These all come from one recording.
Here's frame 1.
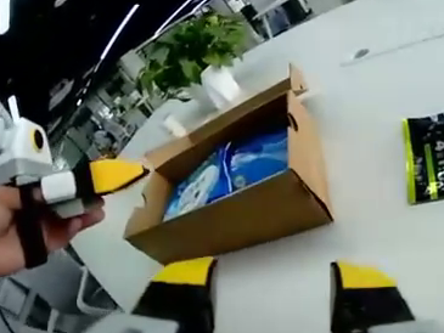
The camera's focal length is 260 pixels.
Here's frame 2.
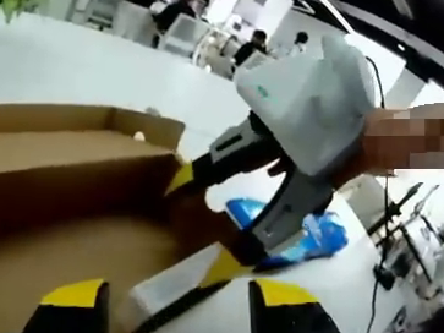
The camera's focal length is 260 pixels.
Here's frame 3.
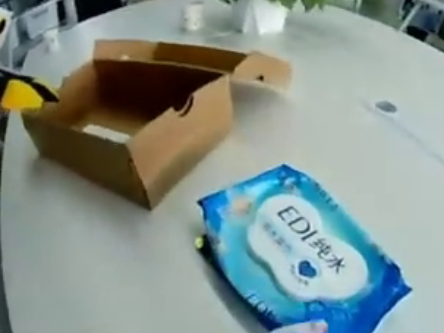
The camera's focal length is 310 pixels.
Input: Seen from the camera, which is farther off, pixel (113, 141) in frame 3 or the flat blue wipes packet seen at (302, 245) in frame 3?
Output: Pixel (113, 141) in frame 3 is the farther one.
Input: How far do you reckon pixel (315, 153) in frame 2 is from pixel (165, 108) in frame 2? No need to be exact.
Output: 50 cm
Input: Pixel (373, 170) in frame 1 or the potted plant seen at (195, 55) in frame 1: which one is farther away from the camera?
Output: The potted plant seen at (195, 55) in frame 1.
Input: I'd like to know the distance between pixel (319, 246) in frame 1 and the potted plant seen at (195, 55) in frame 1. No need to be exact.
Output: 61 cm or so.
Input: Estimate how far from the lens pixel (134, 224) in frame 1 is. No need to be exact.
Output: I'd estimate 39 cm.
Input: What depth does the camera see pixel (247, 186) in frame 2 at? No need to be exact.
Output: Roughly 53 cm.
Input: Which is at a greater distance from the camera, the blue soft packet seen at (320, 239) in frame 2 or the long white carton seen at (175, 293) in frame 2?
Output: The blue soft packet, I'd say.
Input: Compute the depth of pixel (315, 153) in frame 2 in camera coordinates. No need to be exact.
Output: The depth is 14 cm.
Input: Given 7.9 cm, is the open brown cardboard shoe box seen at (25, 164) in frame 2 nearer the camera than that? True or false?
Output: false
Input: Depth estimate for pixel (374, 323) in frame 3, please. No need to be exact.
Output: 17 cm, roughly.
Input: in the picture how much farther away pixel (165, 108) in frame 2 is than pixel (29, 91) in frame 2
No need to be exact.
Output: Estimated 24 cm.
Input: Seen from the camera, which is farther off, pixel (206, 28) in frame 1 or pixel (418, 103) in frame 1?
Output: Pixel (206, 28) in frame 1.
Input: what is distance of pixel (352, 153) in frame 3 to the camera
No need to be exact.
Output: That's 37 cm.
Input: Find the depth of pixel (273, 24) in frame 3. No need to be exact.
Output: Estimated at 76 cm.
